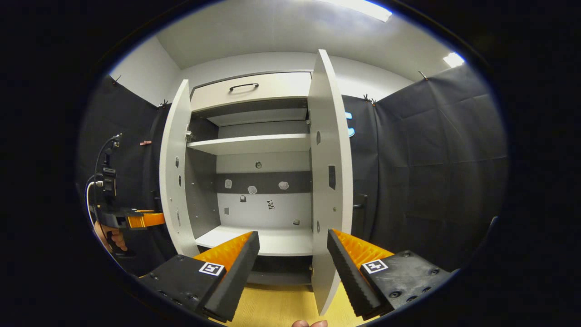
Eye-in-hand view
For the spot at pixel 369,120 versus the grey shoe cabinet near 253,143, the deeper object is the spot at pixel 369,120.
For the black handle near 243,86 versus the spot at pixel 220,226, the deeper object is the spot at pixel 220,226.
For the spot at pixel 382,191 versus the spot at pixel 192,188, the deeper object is the spot at pixel 382,191.
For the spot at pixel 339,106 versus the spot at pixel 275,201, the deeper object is the spot at pixel 275,201.
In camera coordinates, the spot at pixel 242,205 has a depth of 62.5 centimetres.
